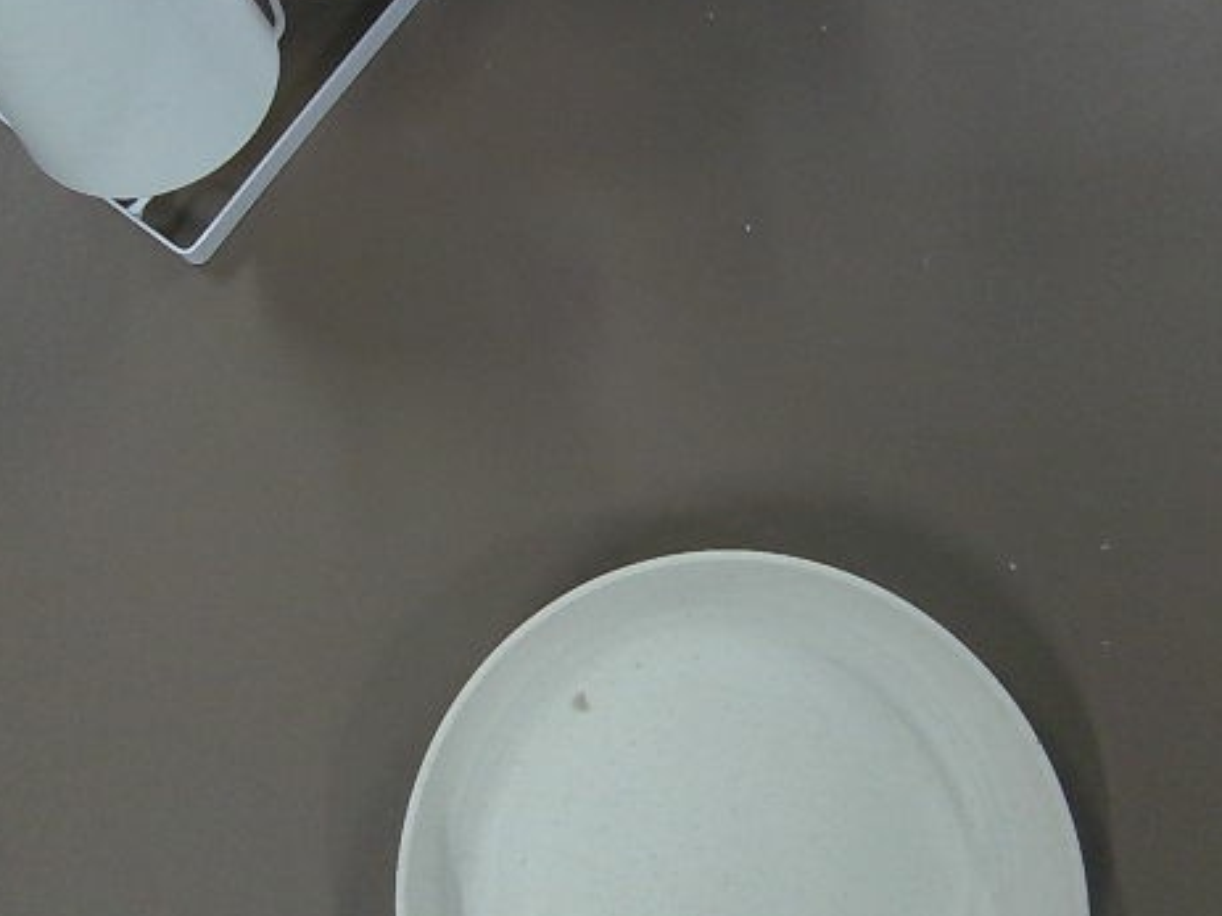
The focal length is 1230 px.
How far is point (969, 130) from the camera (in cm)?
42.2
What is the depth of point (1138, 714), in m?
0.38
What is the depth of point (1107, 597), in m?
0.39
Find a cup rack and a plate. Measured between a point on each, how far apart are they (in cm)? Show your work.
Cup rack: at (199, 246), depth ≈ 41.3 cm
Plate: at (745, 780), depth ≈ 38.2 cm
Offset in the image plane ≈ 24.5 cm
Depth offset = 41.3 − 38.2 = 3.1 cm
Distance = √(offset in the image plane² + depth offset²) = √(24.5² + 3.1²) = 24.7 cm
